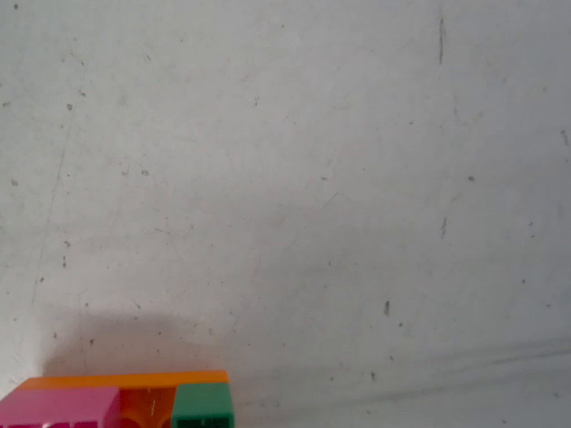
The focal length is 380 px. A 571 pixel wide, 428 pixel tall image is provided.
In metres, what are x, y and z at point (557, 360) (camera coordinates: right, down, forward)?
(0.091, 0.048, 0.145)

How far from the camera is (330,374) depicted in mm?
128

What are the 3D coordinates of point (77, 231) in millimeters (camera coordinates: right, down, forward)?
(-68, 5, 114)

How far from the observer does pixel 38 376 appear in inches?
4.26

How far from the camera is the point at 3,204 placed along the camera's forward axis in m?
0.110

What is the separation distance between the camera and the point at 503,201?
5.68 inches

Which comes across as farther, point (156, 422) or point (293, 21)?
point (293, 21)

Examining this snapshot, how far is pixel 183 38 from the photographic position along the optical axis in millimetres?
125

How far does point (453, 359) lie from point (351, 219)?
0.185 feet

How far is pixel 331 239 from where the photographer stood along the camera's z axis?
131 mm

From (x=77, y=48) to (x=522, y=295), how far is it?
16.8cm

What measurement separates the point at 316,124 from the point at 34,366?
0.119m

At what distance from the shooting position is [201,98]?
4.93 inches

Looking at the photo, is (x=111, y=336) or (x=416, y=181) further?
(x=416, y=181)

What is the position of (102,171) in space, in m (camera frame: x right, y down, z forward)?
(-0.060, -0.013, 0.117)

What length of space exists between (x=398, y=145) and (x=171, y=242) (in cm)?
8.2

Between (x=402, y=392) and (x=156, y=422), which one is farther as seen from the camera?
(x=402, y=392)

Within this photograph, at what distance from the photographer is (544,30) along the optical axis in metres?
0.151

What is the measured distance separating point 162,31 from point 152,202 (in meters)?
0.053

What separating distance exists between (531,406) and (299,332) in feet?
0.273

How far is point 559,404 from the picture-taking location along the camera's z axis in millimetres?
144
